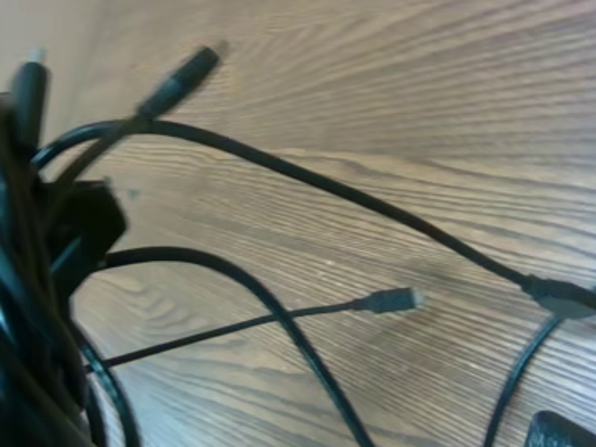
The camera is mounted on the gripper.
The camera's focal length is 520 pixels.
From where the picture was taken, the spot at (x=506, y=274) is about 283mm away.
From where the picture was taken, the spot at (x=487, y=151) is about 320mm away.
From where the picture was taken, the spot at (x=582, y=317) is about 253mm away.
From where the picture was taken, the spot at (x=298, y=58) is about 484mm away.
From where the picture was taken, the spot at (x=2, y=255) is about 87mm away.
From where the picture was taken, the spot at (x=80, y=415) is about 96mm away.
